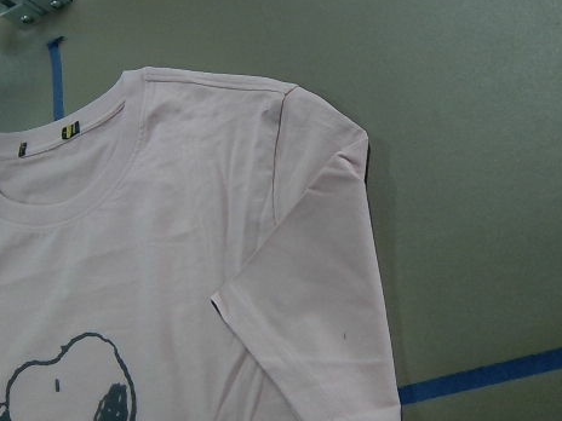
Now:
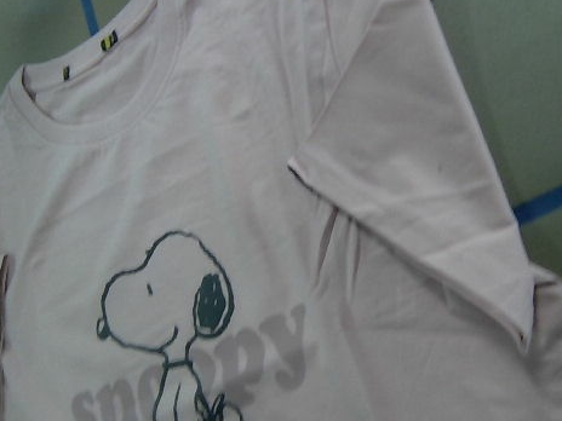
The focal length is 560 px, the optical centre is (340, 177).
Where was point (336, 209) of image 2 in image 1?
[246, 351]
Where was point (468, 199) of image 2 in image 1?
[362, 372]
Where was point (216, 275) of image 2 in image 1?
[124, 386]
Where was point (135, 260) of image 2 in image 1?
[49, 353]
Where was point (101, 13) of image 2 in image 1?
[68, 100]
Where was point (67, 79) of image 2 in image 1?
[21, 155]
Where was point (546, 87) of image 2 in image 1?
[447, 286]
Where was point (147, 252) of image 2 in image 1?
[62, 347]
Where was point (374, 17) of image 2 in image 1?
[314, 181]
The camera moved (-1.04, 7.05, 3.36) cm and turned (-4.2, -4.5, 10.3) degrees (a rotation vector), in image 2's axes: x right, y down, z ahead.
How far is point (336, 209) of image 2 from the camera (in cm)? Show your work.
Match in image 1: (246, 351)
Lens distortion: small
With the camera's turn undone = (246, 351) rotated by (4.2, 4.5, -10.3) degrees = (320, 316)
Shift in y = 316 - 209 = 107 px
Pixels from centre = 316 - 177 = 139 px
Depth = (focal length * move down - pixels from centre * move ahead) / shift = (560 * 7.05 - 139 * 3.36) / 107 = (3948 - 467.04) / 107 = 3480.96 / 107 = 32.5 cm
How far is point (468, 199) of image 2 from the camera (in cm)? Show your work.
Match in image 1: (362, 372)
Lens distortion: small
With the camera's turn undone = (362, 372) rotated by (4.2, 4.5, -10.3) degrees = (436, 318)
Shift in y = 318 - 199 = 119 px
Pixels from centre = 318 - 177 = 141 px
Depth = (focal length * move down - pixels from centre * move ahead) / shift = (560 * 7.05 - 141 * 3.36) / 119 = (3948 - 473.76) / 119 = 3474.24 / 119 = 29.2 cm
